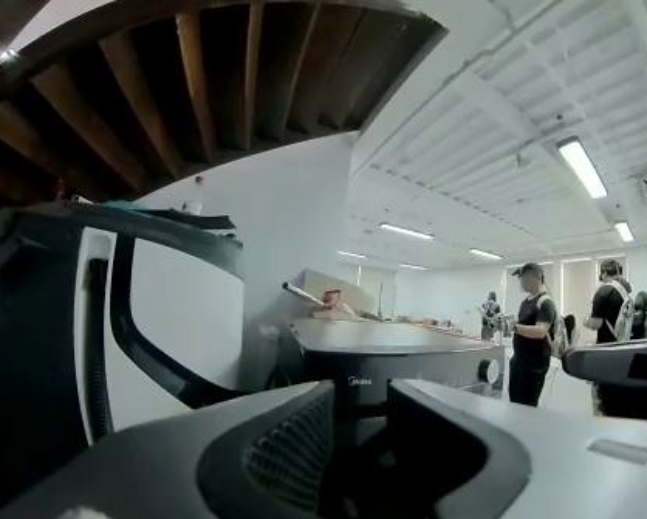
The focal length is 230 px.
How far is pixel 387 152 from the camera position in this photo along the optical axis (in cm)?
265.0

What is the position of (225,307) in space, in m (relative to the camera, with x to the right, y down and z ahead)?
(-0.239, 0.113, 0.555)

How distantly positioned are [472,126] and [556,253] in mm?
5189

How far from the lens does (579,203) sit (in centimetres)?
237.3

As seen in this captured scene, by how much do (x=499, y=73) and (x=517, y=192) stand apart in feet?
7.342

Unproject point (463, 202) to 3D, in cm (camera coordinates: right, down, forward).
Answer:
(233.5, -101.3, 346.5)

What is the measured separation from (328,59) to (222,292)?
1.425 metres

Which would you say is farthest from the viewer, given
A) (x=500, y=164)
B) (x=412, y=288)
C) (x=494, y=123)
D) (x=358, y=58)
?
(x=412, y=288)

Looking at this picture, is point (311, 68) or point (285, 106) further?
point (285, 106)

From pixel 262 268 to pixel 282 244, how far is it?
25.5cm

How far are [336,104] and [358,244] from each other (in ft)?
12.784

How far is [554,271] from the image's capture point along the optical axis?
4235mm

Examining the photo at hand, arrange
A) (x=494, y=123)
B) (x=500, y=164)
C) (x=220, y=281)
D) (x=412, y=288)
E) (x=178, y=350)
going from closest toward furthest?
(x=178, y=350)
(x=220, y=281)
(x=494, y=123)
(x=500, y=164)
(x=412, y=288)

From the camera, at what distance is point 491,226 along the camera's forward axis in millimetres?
4090

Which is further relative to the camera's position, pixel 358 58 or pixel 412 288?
pixel 412 288

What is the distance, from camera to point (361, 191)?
372.6 centimetres

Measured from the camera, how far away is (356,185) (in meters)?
3.499

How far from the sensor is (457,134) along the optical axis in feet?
6.711

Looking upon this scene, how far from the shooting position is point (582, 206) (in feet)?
7.886

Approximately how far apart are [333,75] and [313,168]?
0.836m

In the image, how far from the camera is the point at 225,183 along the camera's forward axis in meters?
1.778

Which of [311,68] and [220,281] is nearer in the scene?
[220,281]

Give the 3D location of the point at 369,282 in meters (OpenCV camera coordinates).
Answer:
(1.072, 0.552, 5.455)
